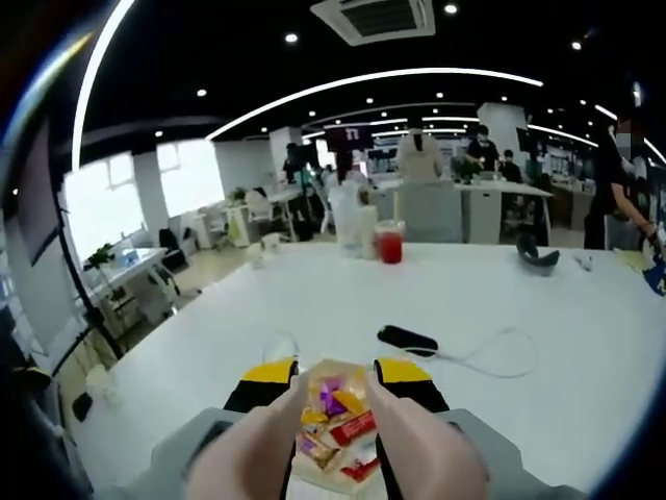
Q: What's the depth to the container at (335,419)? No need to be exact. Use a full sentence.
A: The range from the camera to the container at (335,419) is 245 millimeters.
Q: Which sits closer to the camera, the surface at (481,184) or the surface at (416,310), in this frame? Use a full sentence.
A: Between the surface at (481,184) and the surface at (416,310), the lens is nearest to the surface at (416,310).
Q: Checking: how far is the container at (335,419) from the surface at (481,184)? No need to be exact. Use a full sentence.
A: Going straight from the container at (335,419) to the surface at (481,184) covers 2927 millimeters.
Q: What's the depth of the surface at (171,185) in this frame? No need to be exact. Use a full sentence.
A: From the lens, the surface at (171,185) is about 3675 millimeters away.
